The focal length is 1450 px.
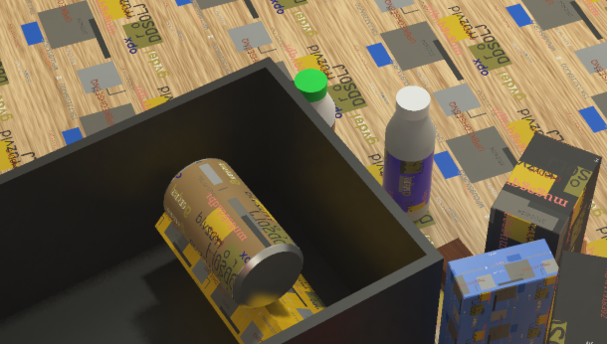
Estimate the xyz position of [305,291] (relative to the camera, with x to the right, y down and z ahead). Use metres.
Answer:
(0.002, 0.104, 1.252)

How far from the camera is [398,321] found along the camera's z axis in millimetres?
1142

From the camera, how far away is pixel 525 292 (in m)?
1.101

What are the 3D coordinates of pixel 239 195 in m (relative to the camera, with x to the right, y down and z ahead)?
(-0.052, 0.019, 1.174)

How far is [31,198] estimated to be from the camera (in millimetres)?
1196

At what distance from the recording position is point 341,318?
1.088m

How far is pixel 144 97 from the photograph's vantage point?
1460mm

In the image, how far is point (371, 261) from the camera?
1224mm

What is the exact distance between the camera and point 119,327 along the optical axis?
1.275 metres

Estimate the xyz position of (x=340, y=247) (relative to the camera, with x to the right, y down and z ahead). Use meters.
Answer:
(0.033, 0.066, 1.273)

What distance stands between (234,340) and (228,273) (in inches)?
5.65

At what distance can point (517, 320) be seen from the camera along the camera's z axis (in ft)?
3.700

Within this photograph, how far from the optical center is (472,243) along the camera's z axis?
4.388 ft
